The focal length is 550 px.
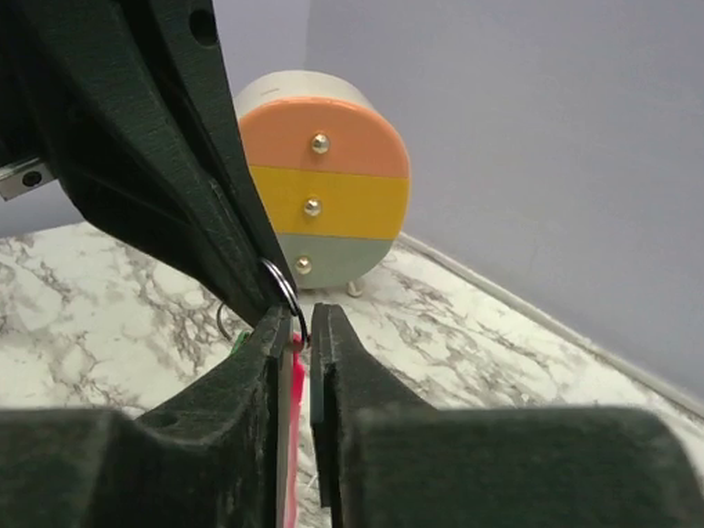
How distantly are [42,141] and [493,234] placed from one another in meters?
0.710

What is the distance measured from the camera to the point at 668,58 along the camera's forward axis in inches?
22.92

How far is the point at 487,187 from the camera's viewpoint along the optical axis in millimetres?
787

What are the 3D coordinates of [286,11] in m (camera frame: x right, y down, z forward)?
(-0.110, -0.427, 0.901)

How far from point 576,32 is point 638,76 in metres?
0.091

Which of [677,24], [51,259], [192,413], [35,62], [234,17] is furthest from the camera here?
[234,17]

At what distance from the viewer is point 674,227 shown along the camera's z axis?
629 mm

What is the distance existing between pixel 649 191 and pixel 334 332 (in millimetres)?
631

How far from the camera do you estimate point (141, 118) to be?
13.2cm

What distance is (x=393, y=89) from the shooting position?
0.855 metres

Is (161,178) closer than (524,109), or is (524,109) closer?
(161,178)

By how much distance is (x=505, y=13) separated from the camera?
0.692 metres

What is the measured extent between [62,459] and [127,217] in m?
0.150

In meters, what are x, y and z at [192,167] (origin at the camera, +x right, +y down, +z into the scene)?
(-0.041, -0.025, 0.139)

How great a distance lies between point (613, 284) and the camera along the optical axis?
69.8 centimetres

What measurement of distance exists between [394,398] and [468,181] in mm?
756

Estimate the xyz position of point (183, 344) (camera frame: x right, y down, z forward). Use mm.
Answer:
(-183, 87, 586)

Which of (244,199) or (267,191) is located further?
(267,191)

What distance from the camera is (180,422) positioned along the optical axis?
70mm

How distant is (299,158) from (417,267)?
0.296m

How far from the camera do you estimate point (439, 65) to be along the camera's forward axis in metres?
0.785

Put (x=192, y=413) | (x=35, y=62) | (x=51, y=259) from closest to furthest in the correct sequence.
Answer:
(x=192, y=413) → (x=35, y=62) → (x=51, y=259)

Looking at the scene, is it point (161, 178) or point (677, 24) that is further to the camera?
point (677, 24)
